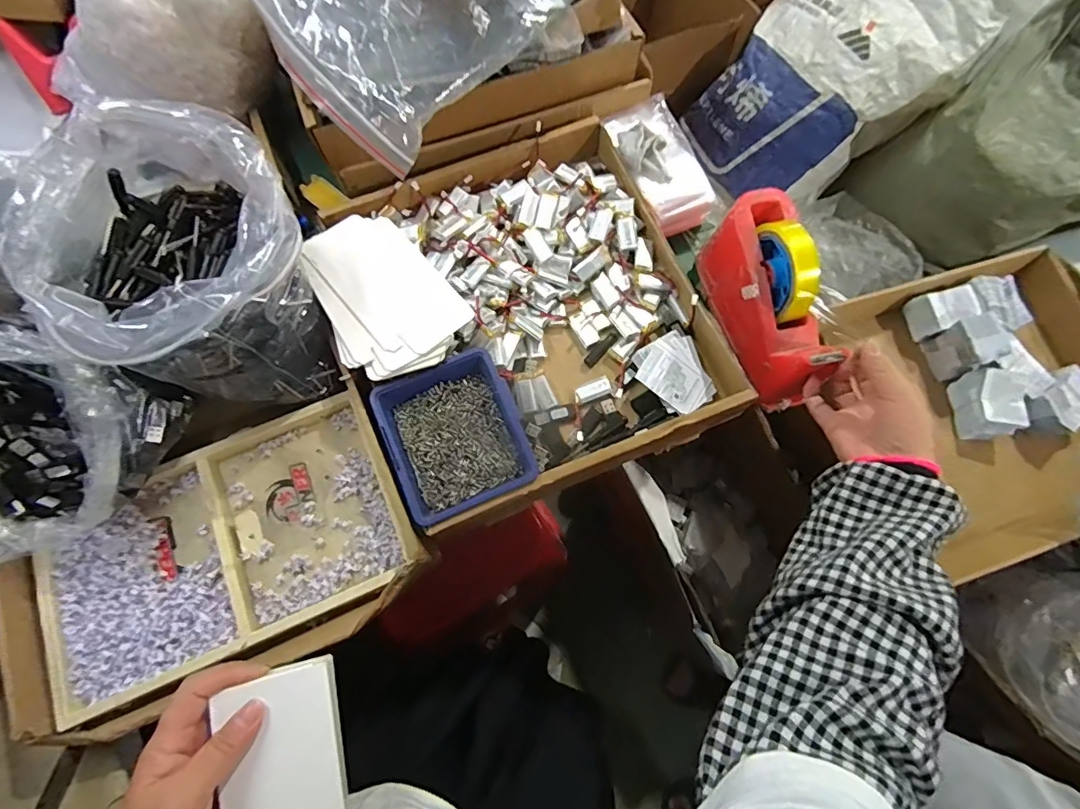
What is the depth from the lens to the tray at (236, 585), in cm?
49.0
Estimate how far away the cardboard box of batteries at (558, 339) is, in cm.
54.1
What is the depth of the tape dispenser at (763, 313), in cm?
51.7
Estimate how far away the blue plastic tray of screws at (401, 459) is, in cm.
50.5
